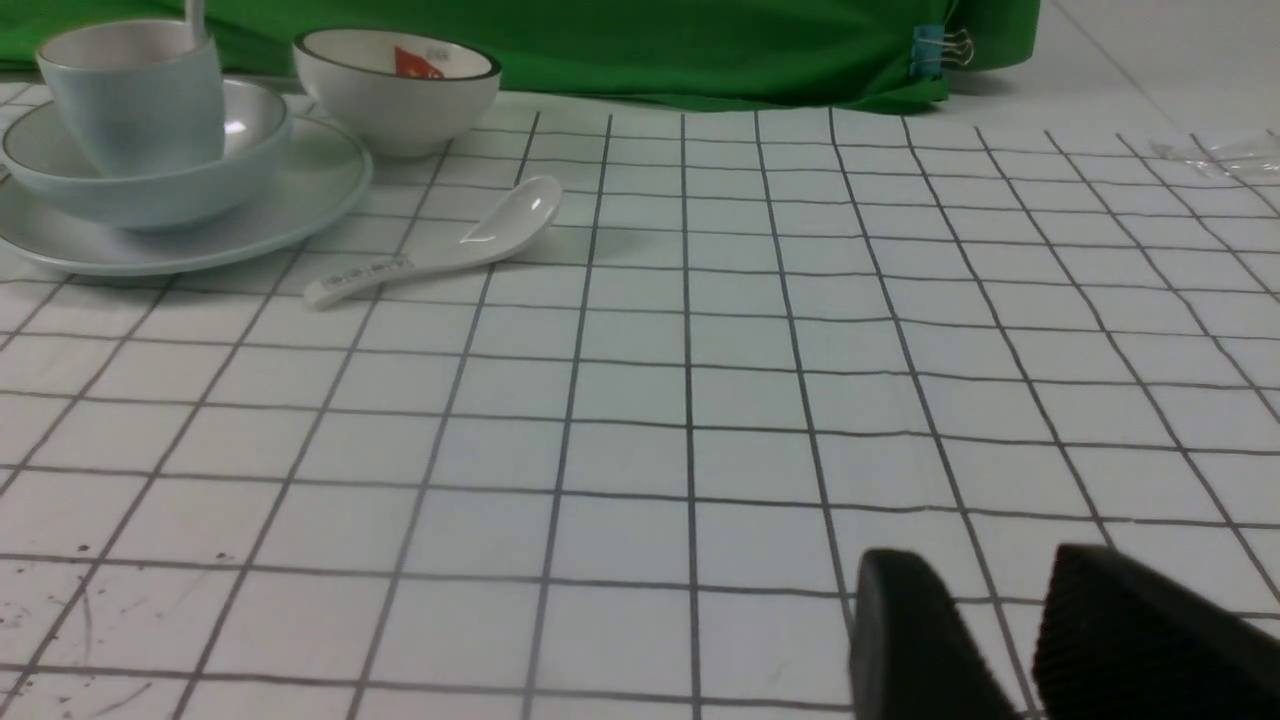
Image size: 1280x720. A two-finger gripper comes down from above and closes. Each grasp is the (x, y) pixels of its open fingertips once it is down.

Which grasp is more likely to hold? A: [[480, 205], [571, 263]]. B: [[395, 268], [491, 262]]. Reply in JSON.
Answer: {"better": "A", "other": "too_narrow"}

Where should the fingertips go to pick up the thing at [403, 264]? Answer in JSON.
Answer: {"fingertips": [[429, 249], [466, 285]]}

